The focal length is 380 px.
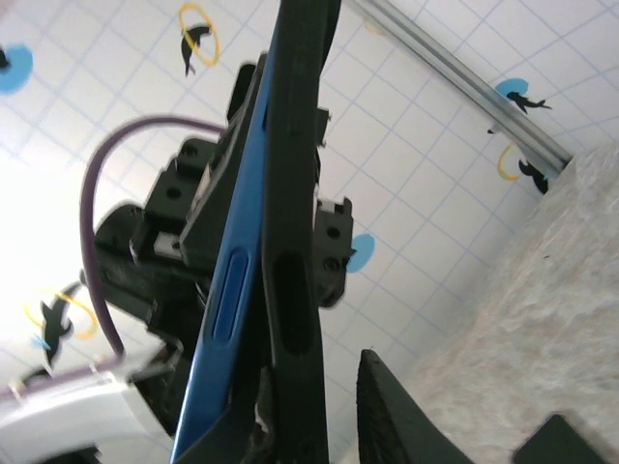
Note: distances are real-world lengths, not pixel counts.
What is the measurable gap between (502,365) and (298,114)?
0.51 m

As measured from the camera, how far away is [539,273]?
1.769 ft

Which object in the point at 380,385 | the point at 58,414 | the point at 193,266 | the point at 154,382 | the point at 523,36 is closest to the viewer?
the point at 380,385

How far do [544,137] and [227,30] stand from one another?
2.020 ft

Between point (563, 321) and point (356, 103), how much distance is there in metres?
0.48

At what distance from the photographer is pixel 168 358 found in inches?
10.94

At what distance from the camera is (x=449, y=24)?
620 millimetres

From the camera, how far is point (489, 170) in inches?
28.60

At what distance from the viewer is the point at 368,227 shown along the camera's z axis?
28.18 inches

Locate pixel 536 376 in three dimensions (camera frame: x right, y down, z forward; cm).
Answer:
(25.4, 16.4, 42.7)

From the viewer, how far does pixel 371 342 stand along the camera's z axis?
28.54 inches

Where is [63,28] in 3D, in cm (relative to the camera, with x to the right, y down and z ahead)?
(-44.0, -36.0, 66.0)

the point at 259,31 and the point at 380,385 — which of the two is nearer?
the point at 380,385

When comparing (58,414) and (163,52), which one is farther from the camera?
(163,52)

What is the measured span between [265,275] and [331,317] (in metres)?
0.67

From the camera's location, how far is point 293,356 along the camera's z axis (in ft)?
0.24

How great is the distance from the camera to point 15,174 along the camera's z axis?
2.196 feet

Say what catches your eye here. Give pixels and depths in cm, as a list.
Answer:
- black case [295,290]: 7.3 cm
